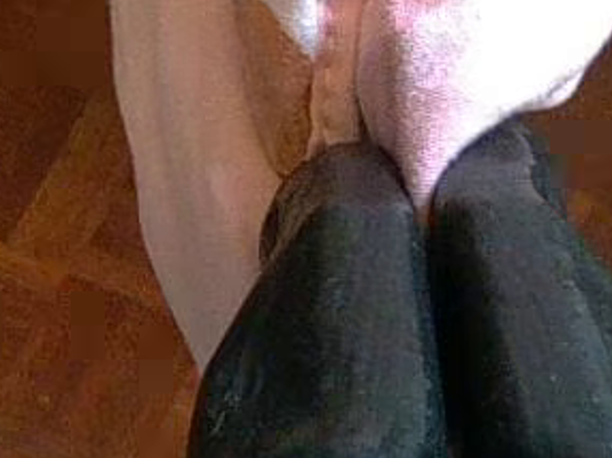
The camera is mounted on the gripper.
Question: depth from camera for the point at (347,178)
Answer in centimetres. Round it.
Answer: 7 centimetres

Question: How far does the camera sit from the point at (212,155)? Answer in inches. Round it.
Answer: 4 inches

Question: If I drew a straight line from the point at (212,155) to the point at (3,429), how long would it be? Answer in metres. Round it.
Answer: 0.72 metres

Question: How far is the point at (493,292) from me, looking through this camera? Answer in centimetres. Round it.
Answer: 6 centimetres

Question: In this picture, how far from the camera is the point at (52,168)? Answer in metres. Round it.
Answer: 0.68 metres

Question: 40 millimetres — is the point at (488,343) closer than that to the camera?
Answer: Nope

